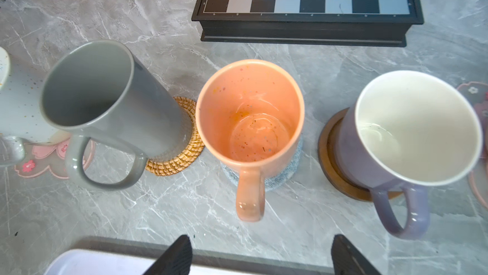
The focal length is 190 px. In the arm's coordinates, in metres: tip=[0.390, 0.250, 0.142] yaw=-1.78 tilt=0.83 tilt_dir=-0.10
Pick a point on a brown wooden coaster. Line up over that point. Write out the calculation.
Brown wooden coaster: at (344, 185)
Going straight down, the gripper lands at: (272, 225)
Offset right in the image: about 0.083 m
Offset up in the image: about 0.039 m
Image right, in the arm's axes = (cos(yaw), sin(yaw)) = (cos(-1.78), sin(-1.78)) = (-0.208, -0.978)
Image up, in the arm's axes = (-sin(yaw), cos(yaw)) = (0.978, -0.208)
Move = offset right * image right + offset up * image up = 0.083 * (-0.208, -0.978) + 0.039 * (0.978, -0.208) = (0.021, -0.089) m
Target = tip + move = (0.390, 0.250) + (0.021, -0.089) = (0.411, 0.161) m
Distance to move = sqrt(0.021^2 + (-0.089)^2) = 0.091 m
Lined up to begin with (within 0.02 m)? 0.091 >= 0.02, so no
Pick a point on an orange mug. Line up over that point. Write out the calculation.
Orange mug: at (249, 116)
Going straight down, the gripper lands at: (272, 225)
Offset right in the image: about -0.023 m
Offset up in the image: about 0.117 m
Image right, in the arm's axes = (cos(yaw), sin(yaw)) = (cos(-1.78), sin(-1.78)) = (-0.208, -0.978)
Image up, in the arm's axes = (-sin(yaw), cos(yaw)) = (0.978, -0.208)
Move = offset right * image right + offset up * image up = -0.023 * (-0.208, -0.978) + 0.117 * (0.978, -0.208) = (0.119, -0.002) m
Target = tip + move = (0.390, 0.250) + (0.119, -0.002) = (0.509, 0.248) m
Distance to move = sqrt(0.119^2 + (-0.002)^2) = 0.119 m
Lined up to begin with (within 0.02 m)? 0.119 >= 0.02, so no
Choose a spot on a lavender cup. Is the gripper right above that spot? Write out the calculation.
Lavender cup: at (409, 141)
Going straight down, the gripper lands at: (272, 225)
Offset right in the image: about 0.148 m
Offset up in the image: about 0.077 m
Image right, in the arm's axes = (cos(yaw), sin(yaw)) = (cos(-1.78), sin(-1.78)) = (-0.208, -0.978)
Image up, in the arm's axes = (-sin(yaw), cos(yaw)) = (0.978, -0.208)
Move = offset right * image right + offset up * image up = 0.148 * (-0.208, -0.978) + 0.077 * (0.978, -0.208) = (0.045, -0.161) m
Target = tip + move = (0.390, 0.250) + (0.045, -0.161) = (0.435, 0.089) m
Distance to move = sqrt(0.045^2 + (-0.161)^2) = 0.167 m
Lined up (within 0.02 m)? 0.167 >= 0.02, so no
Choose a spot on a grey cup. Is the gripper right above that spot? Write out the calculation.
Grey cup: at (131, 106)
Going straight down, the gripper lands at: (272, 225)
Offset right in the image: about -0.107 m
Offset up in the image: about 0.092 m
Image right, in the arm's axes = (cos(yaw), sin(yaw)) = (cos(-1.78), sin(-1.78)) = (-0.208, -0.978)
Image up, in the arm's axes = (-sin(yaw), cos(yaw)) = (0.978, -0.208)
Move = offset right * image right + offset up * image up = -0.107 * (-0.208, -0.978) + 0.092 * (0.978, -0.208) = (0.112, 0.086) m
Target = tip + move = (0.390, 0.250) + (0.112, 0.086) = (0.502, 0.336) m
Distance to move = sqrt(0.112^2 + 0.086^2) = 0.141 m
Lined up (within 0.02 m)? 0.141 >= 0.02, so no
